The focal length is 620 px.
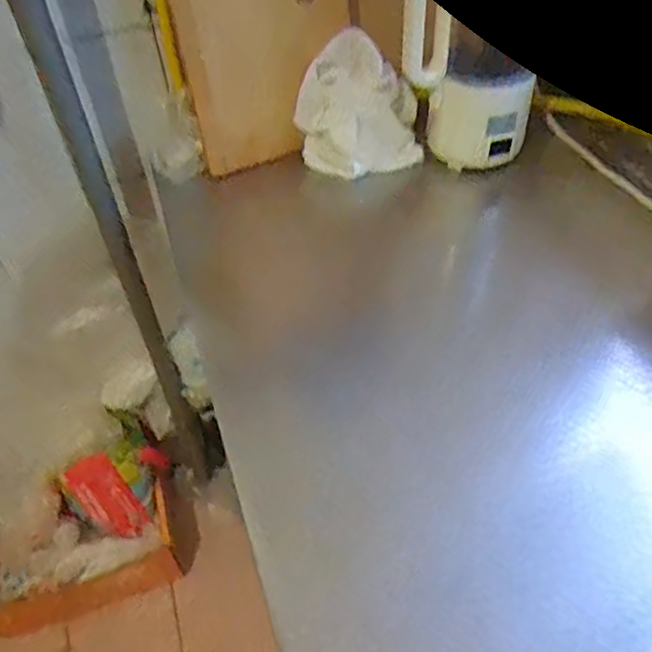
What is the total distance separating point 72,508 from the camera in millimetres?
1105

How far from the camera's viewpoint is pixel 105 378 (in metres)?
1.130

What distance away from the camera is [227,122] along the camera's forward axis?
78.9cm

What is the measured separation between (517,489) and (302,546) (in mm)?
431

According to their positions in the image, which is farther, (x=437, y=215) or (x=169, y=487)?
(x=169, y=487)

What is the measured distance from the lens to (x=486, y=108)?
2.411 ft

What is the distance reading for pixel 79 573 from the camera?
43.34 inches

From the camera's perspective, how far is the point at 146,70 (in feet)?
2.565

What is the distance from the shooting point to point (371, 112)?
0.764m

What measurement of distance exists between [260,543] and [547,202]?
0.833m

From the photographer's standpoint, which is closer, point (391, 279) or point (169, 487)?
point (391, 279)

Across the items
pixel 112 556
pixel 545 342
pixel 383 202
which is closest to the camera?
pixel 383 202

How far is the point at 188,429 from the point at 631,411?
0.756 metres

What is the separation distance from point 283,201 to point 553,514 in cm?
66.8

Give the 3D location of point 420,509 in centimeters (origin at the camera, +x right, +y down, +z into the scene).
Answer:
(17.7, 34.6, 117.5)

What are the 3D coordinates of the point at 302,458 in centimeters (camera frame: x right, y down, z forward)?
(-4.6, 26.4, 124.1)

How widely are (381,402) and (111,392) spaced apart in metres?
0.492

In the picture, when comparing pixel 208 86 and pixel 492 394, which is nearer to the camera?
pixel 208 86

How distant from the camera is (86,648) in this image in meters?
1.176

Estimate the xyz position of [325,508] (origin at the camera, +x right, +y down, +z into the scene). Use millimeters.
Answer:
(-1, 361, 1232)

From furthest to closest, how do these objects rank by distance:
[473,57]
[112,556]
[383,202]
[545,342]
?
[112,556] → [545,342] → [383,202] → [473,57]

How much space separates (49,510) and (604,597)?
948 millimetres

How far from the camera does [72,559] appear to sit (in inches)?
43.40
